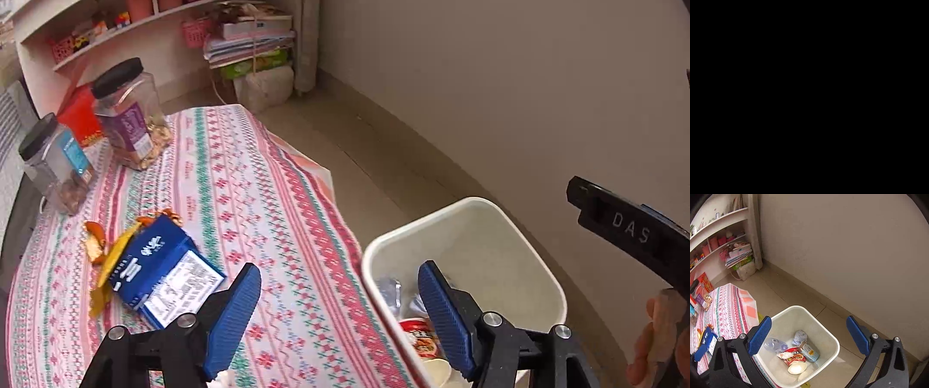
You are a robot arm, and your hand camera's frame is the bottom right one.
Query: Distance of the crumpled paper at pixel column 800, row 337 from camera < 75 cm? Yes or no?
Result: yes
Query: Quick one: depth of the small carton at pixel column 809, row 352?
Result: Depth: 37.1 cm.
Query: Based on this photo, what's the distance between the red snack wrapper at pixel column 795, row 356 and the bare wall at pixel column 839, row 253?
Result: Roughly 51.4 cm in a straight line.
Query: From the spot at column 738, row 278, how far is the crumpled paper at pixel column 800, row 337?
Result: The distance is about 93.0 cm.
Query: Ranking the paper cup at pixel column 796, row 367 and the white trash bin at pixel column 833, row 337 by distance from the camera, which comes out farther?
Result: The farther one is the paper cup.
Query: 100 cm — is the spot at column 779, row 309 closer than that to the camera? Yes or no?
Result: yes
